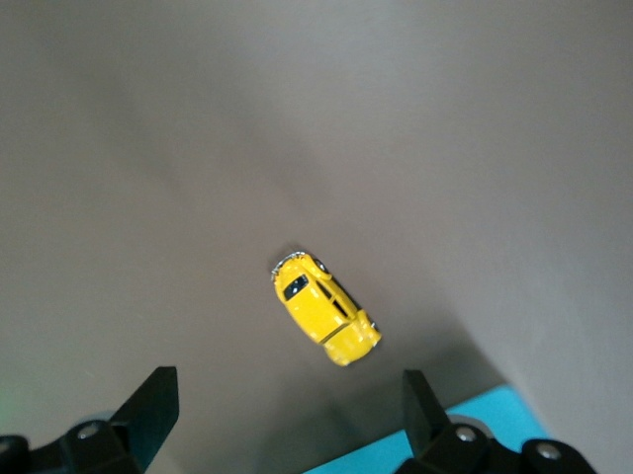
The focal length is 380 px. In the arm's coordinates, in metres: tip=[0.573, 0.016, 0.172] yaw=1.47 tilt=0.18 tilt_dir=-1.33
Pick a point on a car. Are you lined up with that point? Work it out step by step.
Car: pixel (325, 309)
Where the gripper would land: (339, 270)
Offset right in the image ~ -0.008 m
Offset up in the image ~ -0.025 m
Image right, in the arm's axes = (cos(yaw), sin(yaw)) = (cos(1.47), sin(1.47)) = (0.101, 0.995)
Image up, in the arm's axes = (-sin(yaw), cos(yaw)) = (-0.995, 0.101)
Move = offset right * image right + offset up * image up = -0.008 * (0.101, 0.995) + (-0.025) * (-0.995, 0.101) = (0.024, -0.010) m
Target = tip + move = (0.573, 0.016) + (0.024, -0.010) = (0.597, 0.006) m
Distance to move = sqrt(0.024**2 + (-0.010)**2) = 0.026 m
Lined up (within 0.02 m)? 0.026 >= 0.02, so no
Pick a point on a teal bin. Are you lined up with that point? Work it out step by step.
Teal bin: pixel (509, 417)
Where the gripper would land: (339, 270)
Offset right in the image ~ 0.149 m
Offset up in the image ~ -0.124 m
Image right, in the arm's axes = (cos(yaw), sin(yaw)) = (cos(1.47), sin(1.47)) = (0.101, 0.995)
Image up, in the arm's axes = (-sin(yaw), cos(yaw)) = (-0.995, 0.101)
Move = offset right * image right + offset up * image up = 0.149 * (0.101, 0.995) + (-0.124) * (-0.995, 0.101) = (0.138, 0.136) m
Target = tip + move = (0.573, 0.016) + (0.138, 0.136) = (0.711, 0.152) m
Distance to move = sqrt(0.138**2 + 0.136**2) = 0.194 m
Lined up (within 0.02 m)? 0.194 >= 0.02, so no
